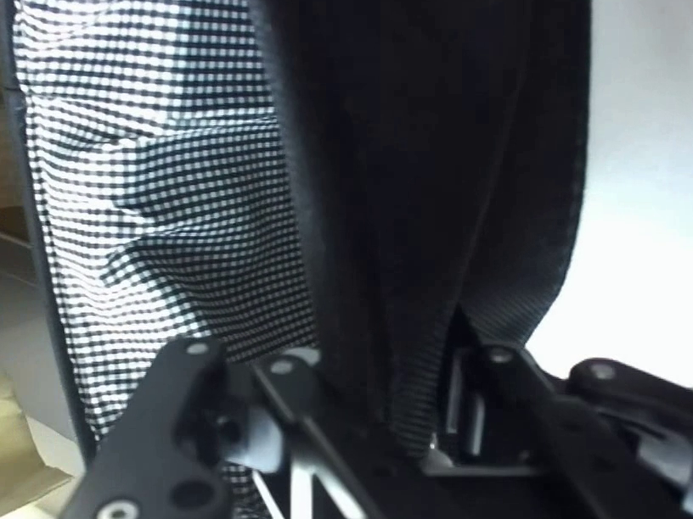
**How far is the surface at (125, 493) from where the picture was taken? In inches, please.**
The surface at (125, 493) lies at roughly 3.4 inches from the camera.

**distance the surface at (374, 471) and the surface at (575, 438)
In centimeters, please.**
Going straight from the surface at (374, 471) to the surface at (575, 438) covers 3.2 centimeters.

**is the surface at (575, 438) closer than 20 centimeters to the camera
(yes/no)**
yes

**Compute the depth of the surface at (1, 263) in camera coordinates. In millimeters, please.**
Relative to the camera, the surface at (1, 263) sits at a depth of 1633 millimeters.

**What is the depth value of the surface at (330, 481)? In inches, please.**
Seen from the camera, the surface at (330, 481) lies at a depth of 3.6 inches.

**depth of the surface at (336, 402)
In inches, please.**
From where the picture was taken, the surface at (336, 402) is about 4.4 inches away.

